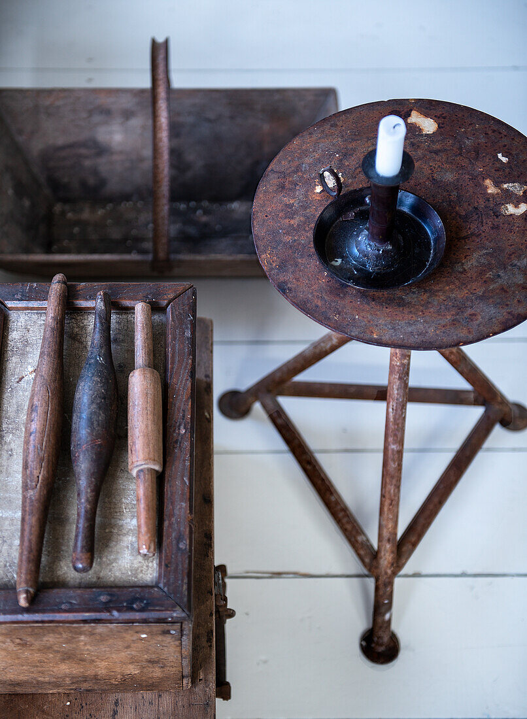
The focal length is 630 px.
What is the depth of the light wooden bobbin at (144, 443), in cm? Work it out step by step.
Edges: (146, 303), (144, 554)
Real span ≈ 33.1 cm
Span in pixels = sqrt((146 - 144)^2 + (554 - 303)^2) = 251 px
Distance = focal length * real span / span in pixels = 630 * 33.1 / 251 = 83.1 cm
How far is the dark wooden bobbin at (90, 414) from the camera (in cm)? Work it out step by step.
Edges: (106, 292), (79, 572)
Real span ≈ 37.2 cm
Span in pixels = sqrt((106 - 79)^2 + (572 - 292)^2) = 281 px
Distance = focal length * real span / span in pixels = 630 * 37.2 / 281 = 83.4 cm
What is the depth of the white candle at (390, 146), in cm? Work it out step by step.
Edges: (394, 115), (385, 177)
Real span ≈ 7.8 cm
Span in pixels = sqrt((394 - 385)^2 + (177 - 115)^2) = 63 px
Distance = focal length * real span / span in pixels = 630 * 7.8 / 63 = 78.0 cm
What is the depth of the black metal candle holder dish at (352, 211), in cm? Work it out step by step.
Edges: (373, 149), (373, 290)
Real span ≈ 22.3 cm
Span in pixels = 290 - 149 = 141 px
Distance = focal length * real span / span in pixels = 630 * 22.3 / 141 = 99.6 cm
